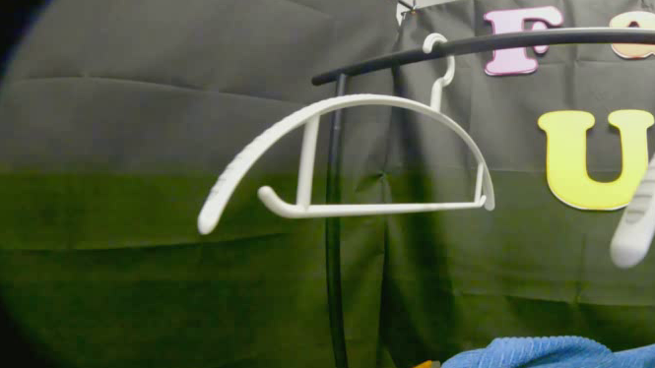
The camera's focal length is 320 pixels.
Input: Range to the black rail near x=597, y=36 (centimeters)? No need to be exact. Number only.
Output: 17
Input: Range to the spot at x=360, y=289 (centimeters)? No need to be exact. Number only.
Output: 96
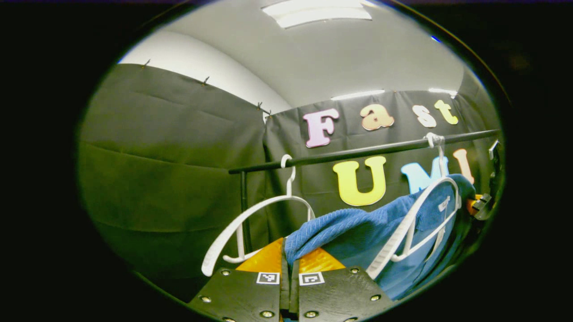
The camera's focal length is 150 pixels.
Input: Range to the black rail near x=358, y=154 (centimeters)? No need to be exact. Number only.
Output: 22
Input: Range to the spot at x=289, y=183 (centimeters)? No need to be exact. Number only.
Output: 29
